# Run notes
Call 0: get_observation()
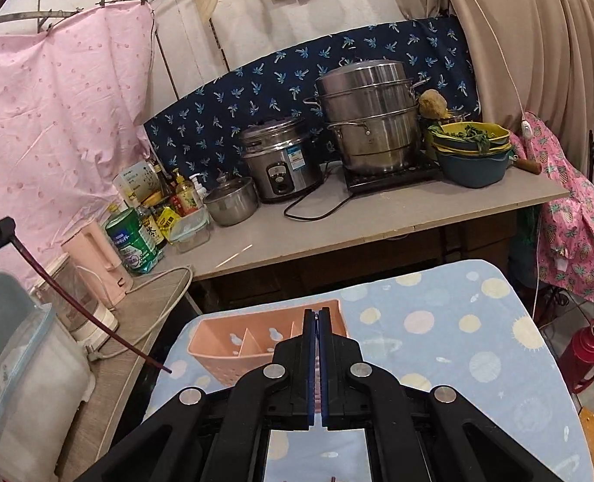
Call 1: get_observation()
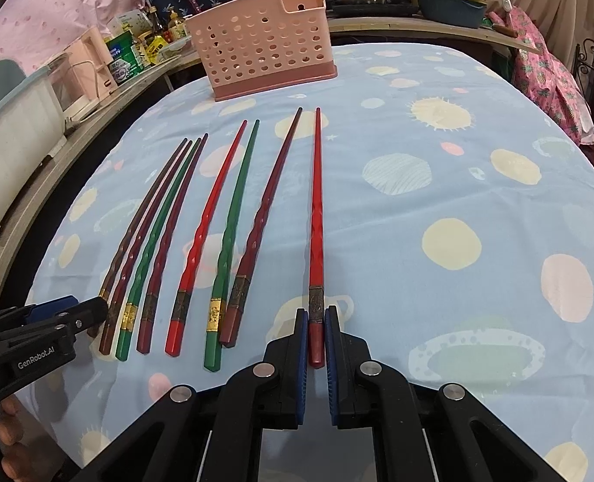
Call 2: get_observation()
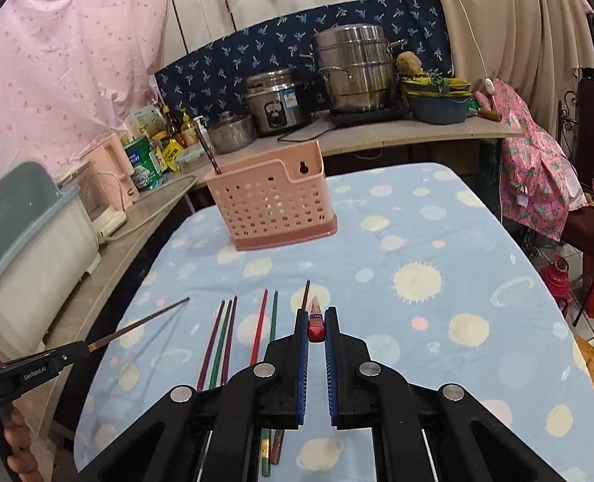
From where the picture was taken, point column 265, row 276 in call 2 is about 401 millimetres away.
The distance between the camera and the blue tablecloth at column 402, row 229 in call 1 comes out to 147 millimetres.
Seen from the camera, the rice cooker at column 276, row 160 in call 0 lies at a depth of 821 millimetres.
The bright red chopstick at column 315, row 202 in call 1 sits 172 millimetres from the camera.
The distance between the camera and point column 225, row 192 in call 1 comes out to 207 millimetres.
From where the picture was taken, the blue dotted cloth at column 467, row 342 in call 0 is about 305 millimetres away.
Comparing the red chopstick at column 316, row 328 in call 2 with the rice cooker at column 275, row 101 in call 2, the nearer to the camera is the red chopstick.
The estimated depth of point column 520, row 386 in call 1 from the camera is 77 millimetres.
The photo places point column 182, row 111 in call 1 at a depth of 375 millimetres.
